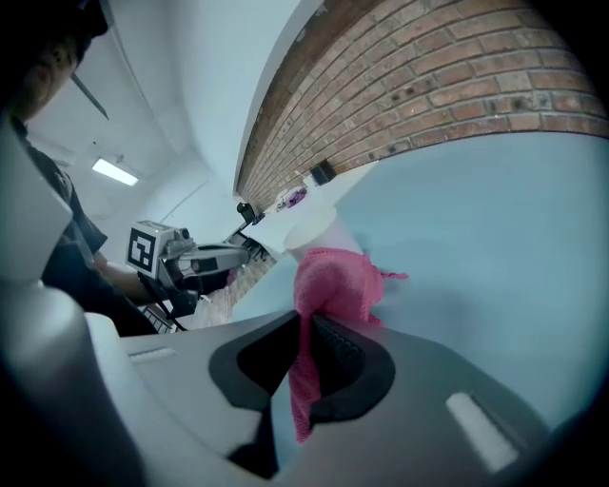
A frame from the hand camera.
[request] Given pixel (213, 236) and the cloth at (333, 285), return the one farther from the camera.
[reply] Pixel (213, 236)
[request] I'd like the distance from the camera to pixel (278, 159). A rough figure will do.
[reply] About 1099 mm
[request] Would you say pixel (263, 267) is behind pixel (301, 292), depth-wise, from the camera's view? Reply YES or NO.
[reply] YES
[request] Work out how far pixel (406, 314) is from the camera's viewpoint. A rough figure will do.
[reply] About 112 mm
